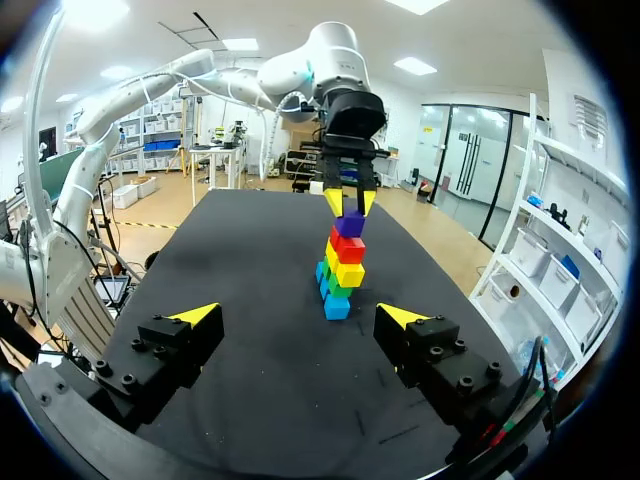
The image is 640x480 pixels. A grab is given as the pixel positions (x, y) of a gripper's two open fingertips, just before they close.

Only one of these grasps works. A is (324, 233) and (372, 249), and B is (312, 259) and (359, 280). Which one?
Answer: A

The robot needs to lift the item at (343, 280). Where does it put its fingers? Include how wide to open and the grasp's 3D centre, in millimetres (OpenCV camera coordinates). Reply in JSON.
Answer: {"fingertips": [[323, 232], [370, 253]], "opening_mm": 77, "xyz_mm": [55, 13, 291]}

